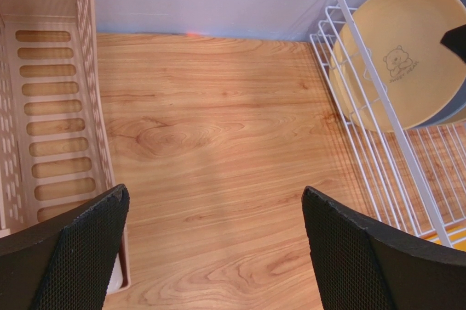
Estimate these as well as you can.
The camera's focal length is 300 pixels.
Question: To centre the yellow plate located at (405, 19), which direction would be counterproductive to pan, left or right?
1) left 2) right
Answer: 1) left

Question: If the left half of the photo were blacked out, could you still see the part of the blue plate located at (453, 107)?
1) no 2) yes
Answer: 2) yes

